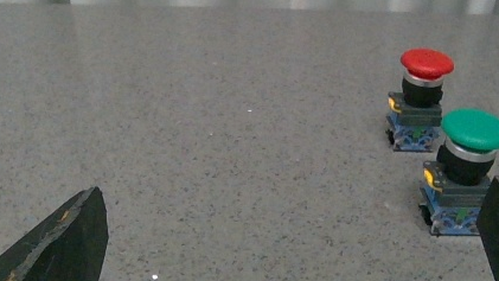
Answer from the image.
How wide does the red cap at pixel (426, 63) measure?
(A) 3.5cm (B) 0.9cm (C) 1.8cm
(A)
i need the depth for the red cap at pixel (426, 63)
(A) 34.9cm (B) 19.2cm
(A)
